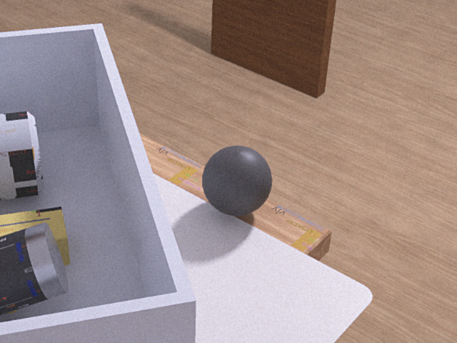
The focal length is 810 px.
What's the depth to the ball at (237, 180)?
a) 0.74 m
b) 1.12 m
a)

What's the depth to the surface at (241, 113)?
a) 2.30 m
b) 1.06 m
a)

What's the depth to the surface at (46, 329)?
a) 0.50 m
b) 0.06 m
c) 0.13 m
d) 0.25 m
a)

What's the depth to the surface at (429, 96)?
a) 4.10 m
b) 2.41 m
b)

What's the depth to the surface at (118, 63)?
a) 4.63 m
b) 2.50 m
b)

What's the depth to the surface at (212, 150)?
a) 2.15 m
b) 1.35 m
a)

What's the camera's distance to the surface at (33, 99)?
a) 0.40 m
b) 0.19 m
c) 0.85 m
c)

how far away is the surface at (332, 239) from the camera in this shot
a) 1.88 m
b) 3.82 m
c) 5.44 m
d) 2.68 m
a)

